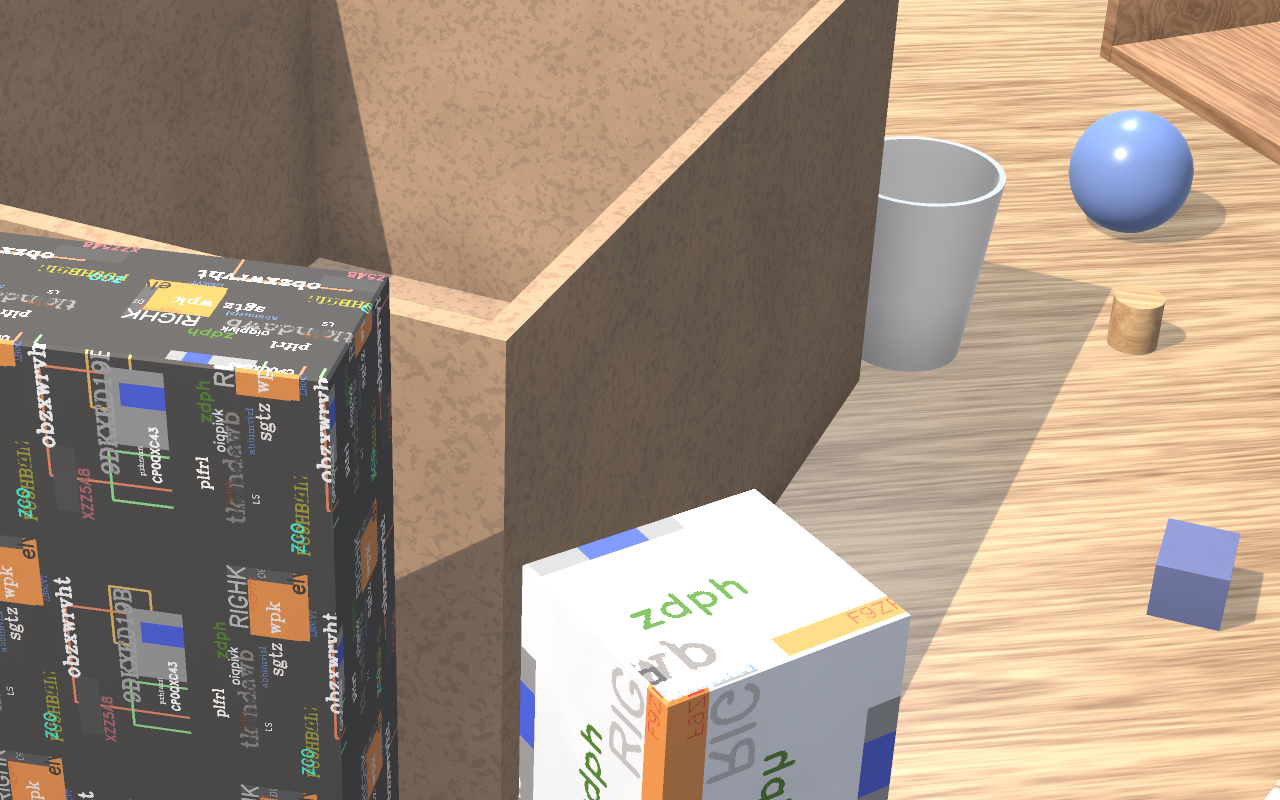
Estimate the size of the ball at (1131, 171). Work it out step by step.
Real span ≈ 6.5 cm
Edge pixels: (1069, 171), (1193, 171)
Apparent span = 1193 - 1069 = 124 px
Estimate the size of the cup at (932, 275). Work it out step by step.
Real span ≈ 11.3 cm
Edge pixels: (922, 370), (947, 141)
Apparent span = sqrt((947 - 922)^2 + (370 - 141)^2) = 230 px
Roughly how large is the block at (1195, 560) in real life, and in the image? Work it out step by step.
Real span ≈ 4.3 cm
Edge pixels: (1182, 622), (1203, 526)
Apparent span = sqrt((1203 - 1182)^2 + (622 - 526)^2) = 98 px
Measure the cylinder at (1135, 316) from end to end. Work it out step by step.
Real span ≈ 3.4 cm
Edge pixels: (1129, 353), (1141, 286)
Apparent span = sqrt((1141 - 1129)^2 + (353 - 286)^2) = 68 px
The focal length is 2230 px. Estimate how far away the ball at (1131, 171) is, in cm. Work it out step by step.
Depth = focal length * real span / apparent span = 2230 * 6.5 / 124 = 116.9 cm
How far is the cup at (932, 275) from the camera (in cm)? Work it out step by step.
Depth = focal length * real span / apparent span = 2230 * 11.3 / 230 = 109.6 cm
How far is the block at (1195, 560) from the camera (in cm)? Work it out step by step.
Depth = focal length * real span / apparent span = 2230 * 4.3 / 98 = 97.8 cm
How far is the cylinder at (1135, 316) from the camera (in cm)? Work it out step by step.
Depth = focal length * real span / apparent span = 2230 * 3.4 / 68 = 111.5 cm
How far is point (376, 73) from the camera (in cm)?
108.9
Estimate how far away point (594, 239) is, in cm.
69.9
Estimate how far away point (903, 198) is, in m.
1.102
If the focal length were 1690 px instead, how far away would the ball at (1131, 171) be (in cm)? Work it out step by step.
Depth = focal length * real span / apparent span = 1690 * 6.5 / 124 = 88.6 cm
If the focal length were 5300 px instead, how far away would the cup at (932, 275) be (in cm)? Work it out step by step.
Depth = focal length * real span / apparent span = 5300 * 11.3 / 230 = 260.4 cm
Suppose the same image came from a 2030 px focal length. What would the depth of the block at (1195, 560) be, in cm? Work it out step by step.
Depth = focal length * real span / apparent span = 2030 * 4.3 / 98 = 89.1 cm
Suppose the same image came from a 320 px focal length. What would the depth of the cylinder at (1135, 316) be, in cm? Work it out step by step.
Depth = focal length * real span / apparent span = 320 * 3.4 / 68 = 16.0 cm
